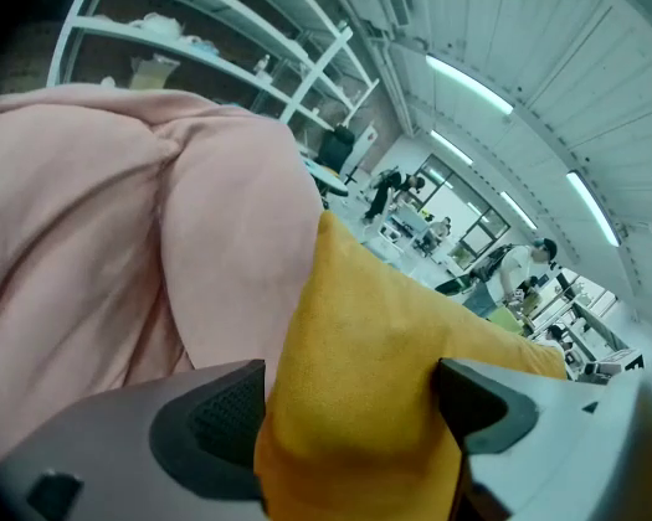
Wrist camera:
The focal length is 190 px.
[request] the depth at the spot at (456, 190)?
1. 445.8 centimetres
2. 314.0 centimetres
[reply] 1. 445.8 centimetres
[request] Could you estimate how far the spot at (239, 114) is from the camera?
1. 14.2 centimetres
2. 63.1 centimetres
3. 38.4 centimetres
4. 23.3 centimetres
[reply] 1. 14.2 centimetres
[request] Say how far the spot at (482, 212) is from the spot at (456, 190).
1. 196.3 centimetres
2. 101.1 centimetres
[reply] 2. 101.1 centimetres
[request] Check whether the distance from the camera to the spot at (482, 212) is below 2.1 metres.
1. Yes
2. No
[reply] 2. No
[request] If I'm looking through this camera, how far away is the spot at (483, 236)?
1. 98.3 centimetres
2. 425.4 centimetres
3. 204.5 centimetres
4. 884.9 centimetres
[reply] 2. 425.4 centimetres
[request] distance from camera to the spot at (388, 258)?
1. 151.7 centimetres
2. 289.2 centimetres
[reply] 1. 151.7 centimetres
